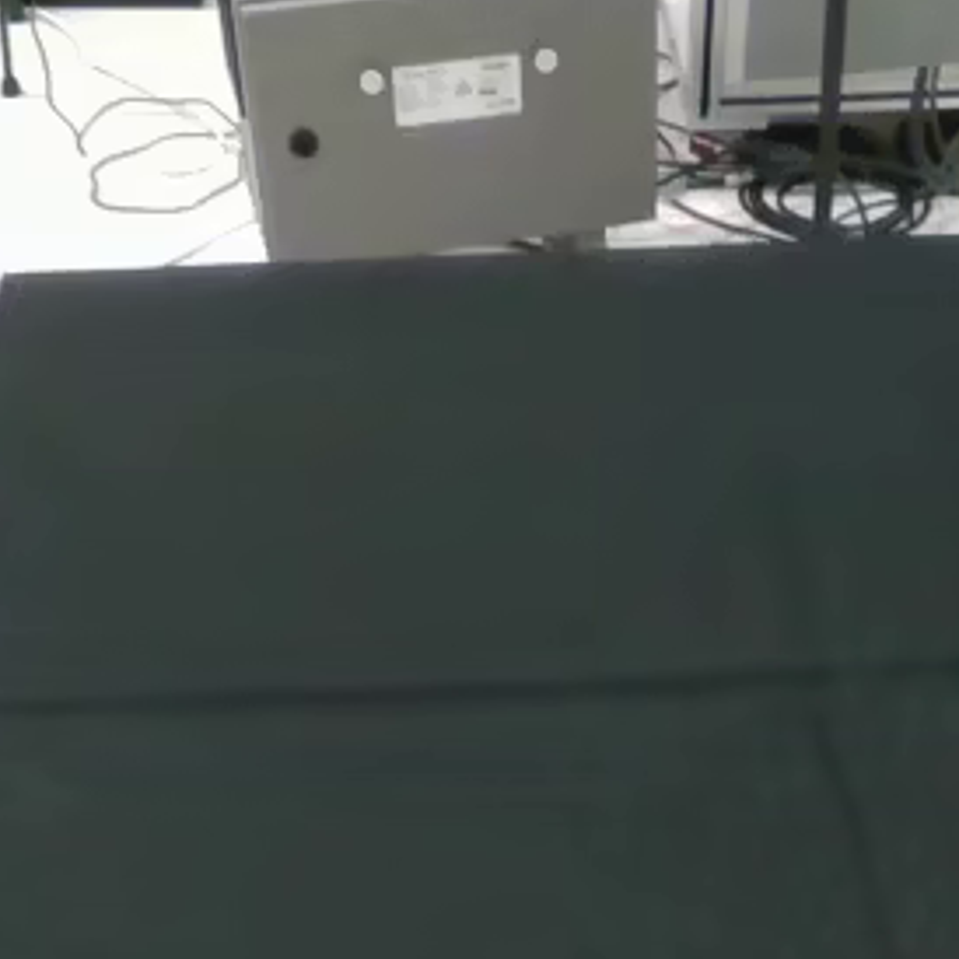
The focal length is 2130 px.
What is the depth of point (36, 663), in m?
0.793
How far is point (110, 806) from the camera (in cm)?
73.2
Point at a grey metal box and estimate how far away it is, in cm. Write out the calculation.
Pixel: (435, 92)
Opposite edges: (246, 106), (652, 106)
Size in pixels = 652 − 246 = 406 px
Real size ≈ 39.6 cm
Distance from the camera = focal length × real size ÷ size in pixels = 2130 × 39.6 ÷ 406 = 207.8 cm
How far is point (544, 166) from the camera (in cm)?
213.6
